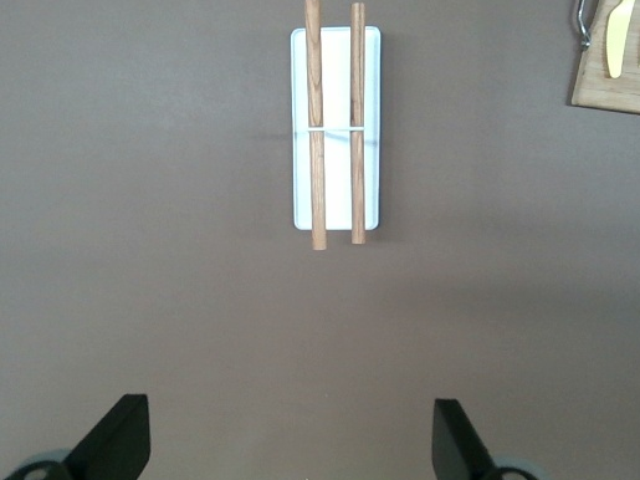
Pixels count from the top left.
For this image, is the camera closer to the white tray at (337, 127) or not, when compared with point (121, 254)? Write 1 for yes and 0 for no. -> 1
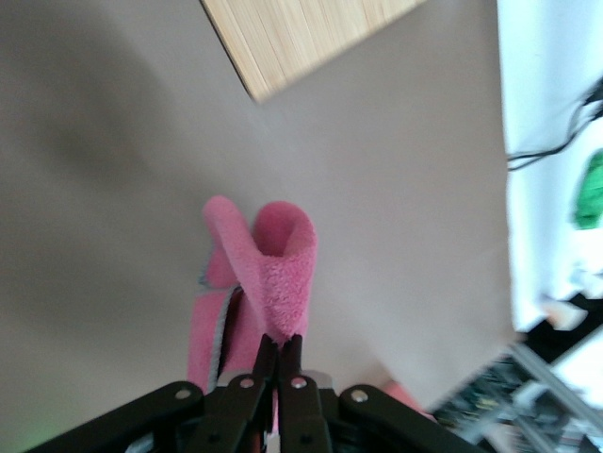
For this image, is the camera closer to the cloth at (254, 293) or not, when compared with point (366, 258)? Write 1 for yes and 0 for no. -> 1
